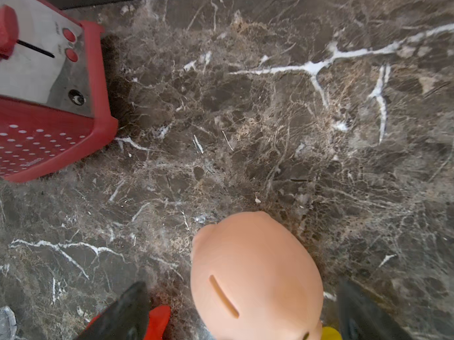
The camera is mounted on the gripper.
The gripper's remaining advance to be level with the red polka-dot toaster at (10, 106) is 16.2 centimeters.
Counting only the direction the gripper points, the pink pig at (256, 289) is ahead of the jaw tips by 4.0 centimeters.
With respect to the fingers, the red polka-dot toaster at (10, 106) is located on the left.
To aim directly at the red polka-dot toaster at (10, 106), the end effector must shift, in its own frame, up.
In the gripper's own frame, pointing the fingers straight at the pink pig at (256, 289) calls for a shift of 0.9 centimeters right and 5.2 centimeters down.
